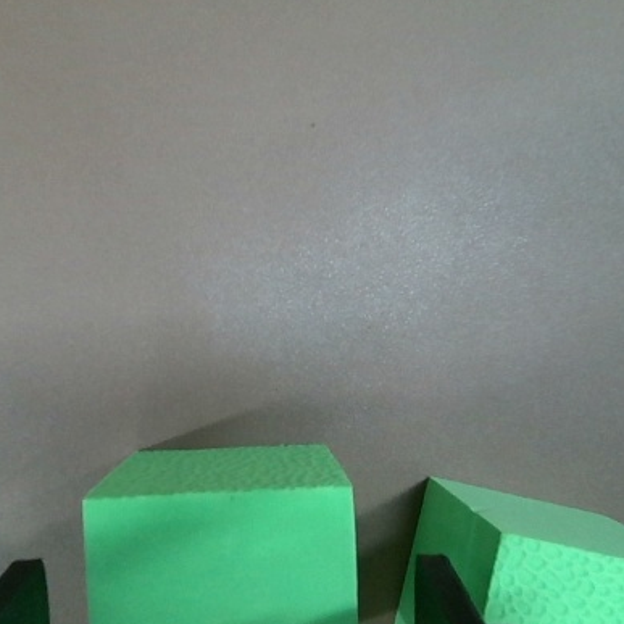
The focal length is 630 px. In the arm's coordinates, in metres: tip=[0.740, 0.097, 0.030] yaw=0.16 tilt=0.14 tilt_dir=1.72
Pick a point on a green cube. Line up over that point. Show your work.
Green cube: at (221, 549)
Where the gripper would land: (232, 568)
Error right in the picture ≈ -0.001 m
Error up in the picture ≈ 0.015 m
Picture right, in the arm's axes = (cos(yaw), sin(yaw)) = (cos(0.16), sin(0.16)) = (0.987, 0.159)
Picture up, in the arm's axes = (-sin(yaw), cos(yaw)) = (-0.159, 0.987)
Move = error right × picture right + error up × picture up = -0.001 × (0.987, 0.159) + 0.015 × (-0.159, 0.987) = (-0.003, 0.015) m
New position = tip + move = (0.740, 0.097) + (-0.003, 0.015) = (0.737, 0.112) m
Distance to move = √((-0.003)² + 0.015²) = 0.015 m
Lined up already (within 0.02 m)? 0.015 < 0.02, so yes
